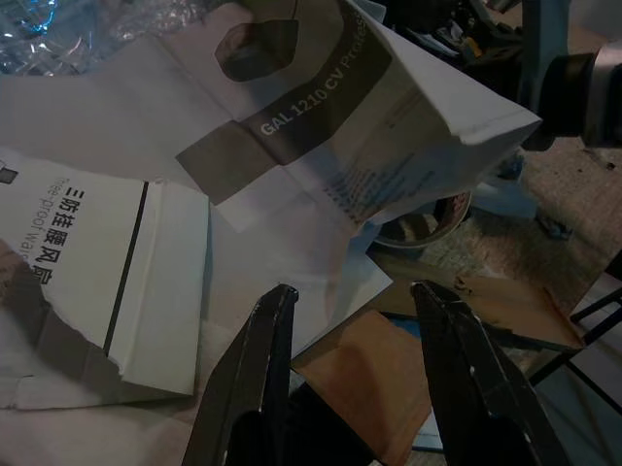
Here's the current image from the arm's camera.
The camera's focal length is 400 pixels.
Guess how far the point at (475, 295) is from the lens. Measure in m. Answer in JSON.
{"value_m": 0.210}
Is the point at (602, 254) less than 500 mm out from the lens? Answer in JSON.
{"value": true}
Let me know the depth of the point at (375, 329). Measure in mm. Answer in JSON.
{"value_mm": 145}
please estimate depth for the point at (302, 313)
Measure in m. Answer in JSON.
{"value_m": 0.141}
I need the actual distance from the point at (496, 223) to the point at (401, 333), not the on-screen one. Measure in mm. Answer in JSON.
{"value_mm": 158}
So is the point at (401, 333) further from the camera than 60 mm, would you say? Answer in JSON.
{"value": true}
